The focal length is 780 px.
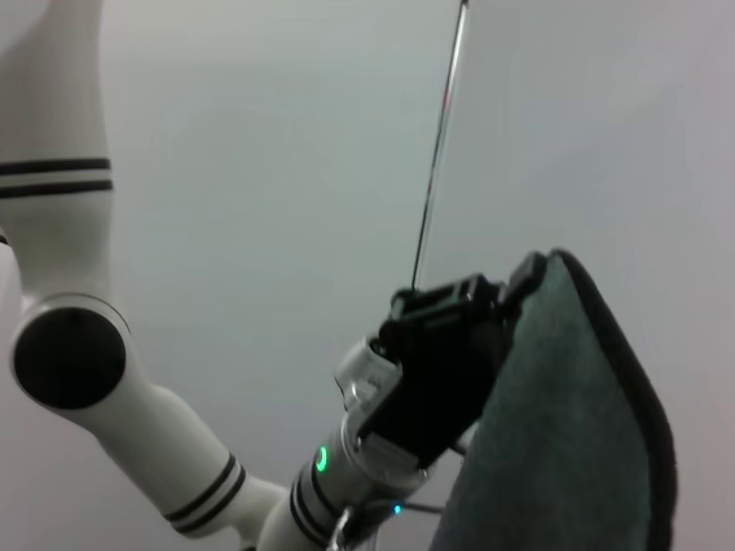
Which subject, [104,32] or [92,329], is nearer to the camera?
[92,329]

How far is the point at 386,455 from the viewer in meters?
0.407

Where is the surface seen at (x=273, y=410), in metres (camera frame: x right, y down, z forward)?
(-0.085, 0.123, 0.713)

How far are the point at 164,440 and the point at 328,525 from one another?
0.350 ft

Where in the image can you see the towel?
(553, 472)

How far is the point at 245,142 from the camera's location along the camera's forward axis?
748 millimetres

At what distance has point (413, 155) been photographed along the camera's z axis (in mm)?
776

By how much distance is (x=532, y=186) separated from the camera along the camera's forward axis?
0.785 meters

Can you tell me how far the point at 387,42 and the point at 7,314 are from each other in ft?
1.441

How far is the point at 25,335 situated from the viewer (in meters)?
0.418

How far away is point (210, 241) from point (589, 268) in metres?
0.370

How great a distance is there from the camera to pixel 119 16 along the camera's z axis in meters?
0.744

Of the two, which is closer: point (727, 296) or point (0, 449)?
point (0, 449)

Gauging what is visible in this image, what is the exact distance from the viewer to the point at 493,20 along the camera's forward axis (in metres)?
0.805

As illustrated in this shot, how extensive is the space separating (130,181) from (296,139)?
0.160 metres

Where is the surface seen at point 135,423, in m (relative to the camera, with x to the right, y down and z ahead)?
(-0.131, 0.084, 0.444)

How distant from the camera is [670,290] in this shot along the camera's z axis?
2.609ft
